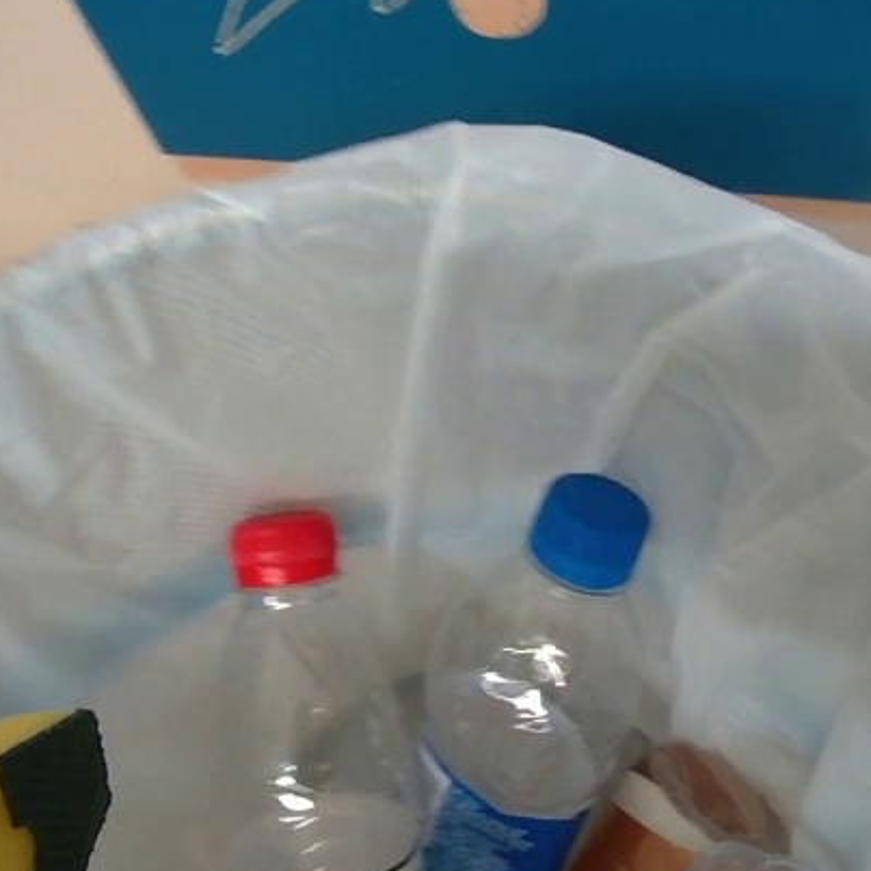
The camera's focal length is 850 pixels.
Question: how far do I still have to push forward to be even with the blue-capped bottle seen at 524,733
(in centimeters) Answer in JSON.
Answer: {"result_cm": 10.9}

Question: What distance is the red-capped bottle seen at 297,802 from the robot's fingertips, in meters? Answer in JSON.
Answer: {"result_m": 0.176}

